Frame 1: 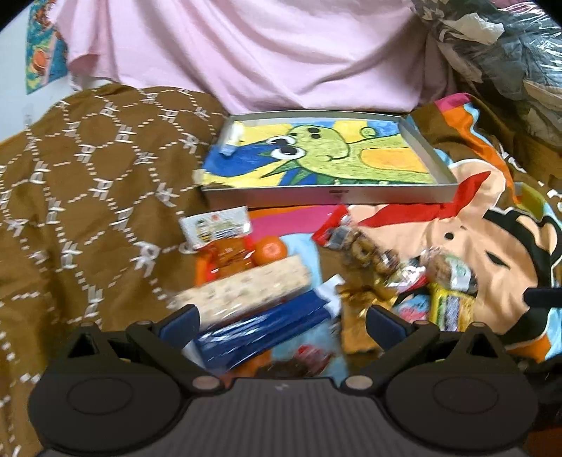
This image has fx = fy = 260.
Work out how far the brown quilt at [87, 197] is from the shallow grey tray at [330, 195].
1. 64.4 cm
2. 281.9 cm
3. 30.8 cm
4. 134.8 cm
3.
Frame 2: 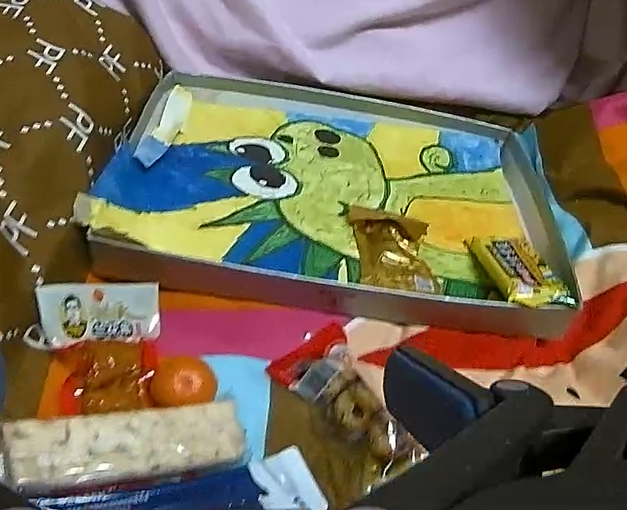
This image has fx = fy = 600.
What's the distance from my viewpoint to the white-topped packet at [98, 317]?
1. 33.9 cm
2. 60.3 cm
1.
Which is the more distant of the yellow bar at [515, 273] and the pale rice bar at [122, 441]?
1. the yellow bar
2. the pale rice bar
1.
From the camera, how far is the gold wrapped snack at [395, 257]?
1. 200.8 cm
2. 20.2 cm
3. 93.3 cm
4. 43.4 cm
4.
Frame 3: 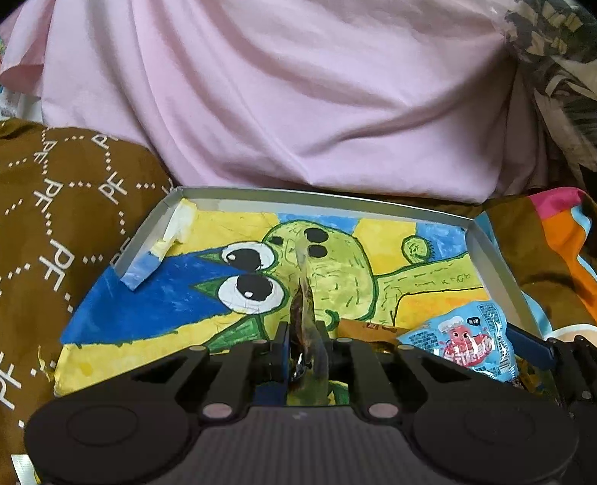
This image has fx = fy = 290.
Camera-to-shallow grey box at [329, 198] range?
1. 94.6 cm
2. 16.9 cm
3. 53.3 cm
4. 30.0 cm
4.
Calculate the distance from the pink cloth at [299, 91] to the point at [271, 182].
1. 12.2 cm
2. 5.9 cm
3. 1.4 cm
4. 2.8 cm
1.
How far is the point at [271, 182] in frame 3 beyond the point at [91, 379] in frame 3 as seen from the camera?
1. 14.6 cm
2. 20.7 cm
2.
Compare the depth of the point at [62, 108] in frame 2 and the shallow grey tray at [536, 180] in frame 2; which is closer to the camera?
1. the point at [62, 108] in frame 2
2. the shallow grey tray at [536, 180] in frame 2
1.
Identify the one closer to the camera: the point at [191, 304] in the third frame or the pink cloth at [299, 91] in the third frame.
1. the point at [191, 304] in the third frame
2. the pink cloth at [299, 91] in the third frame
1.
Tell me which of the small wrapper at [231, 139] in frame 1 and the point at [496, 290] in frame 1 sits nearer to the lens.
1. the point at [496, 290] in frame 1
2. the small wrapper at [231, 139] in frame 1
1.
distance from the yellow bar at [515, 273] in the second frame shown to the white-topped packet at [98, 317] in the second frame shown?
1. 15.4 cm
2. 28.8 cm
2.
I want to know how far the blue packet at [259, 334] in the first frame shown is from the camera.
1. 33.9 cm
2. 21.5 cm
2.
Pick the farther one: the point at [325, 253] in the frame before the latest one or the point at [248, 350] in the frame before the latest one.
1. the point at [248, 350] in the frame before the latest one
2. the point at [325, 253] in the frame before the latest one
2.
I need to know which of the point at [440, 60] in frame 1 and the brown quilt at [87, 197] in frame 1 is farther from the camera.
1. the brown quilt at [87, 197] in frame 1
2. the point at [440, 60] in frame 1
2.
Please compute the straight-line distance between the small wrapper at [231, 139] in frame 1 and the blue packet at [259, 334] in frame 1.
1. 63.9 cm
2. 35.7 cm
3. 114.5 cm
2.
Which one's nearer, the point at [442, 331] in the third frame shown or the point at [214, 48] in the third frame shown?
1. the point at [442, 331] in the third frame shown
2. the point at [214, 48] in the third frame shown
1.
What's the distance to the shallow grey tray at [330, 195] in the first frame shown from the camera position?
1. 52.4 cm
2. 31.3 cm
2.
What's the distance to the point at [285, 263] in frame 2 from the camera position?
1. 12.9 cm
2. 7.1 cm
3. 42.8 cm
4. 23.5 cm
3.
